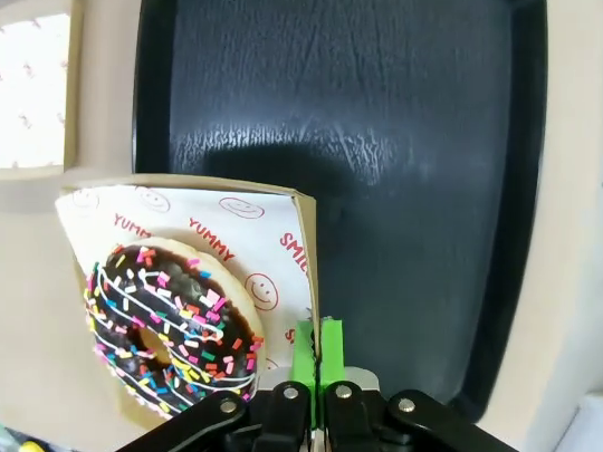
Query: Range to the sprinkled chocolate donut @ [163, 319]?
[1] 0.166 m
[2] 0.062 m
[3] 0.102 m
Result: 1
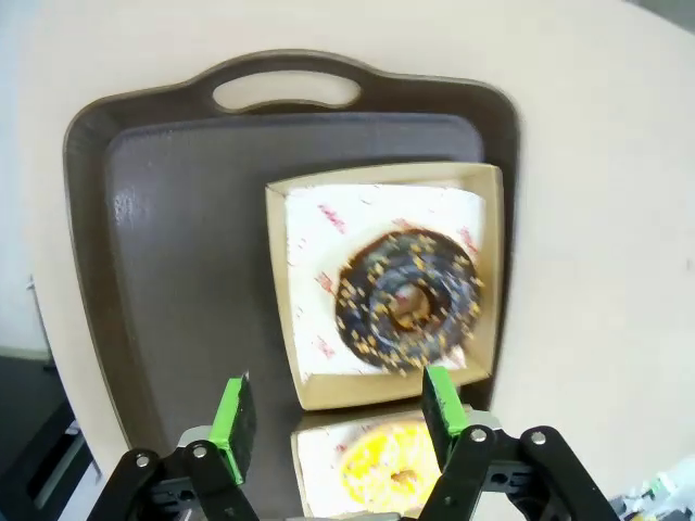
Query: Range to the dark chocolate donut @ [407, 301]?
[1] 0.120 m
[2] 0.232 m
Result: 2
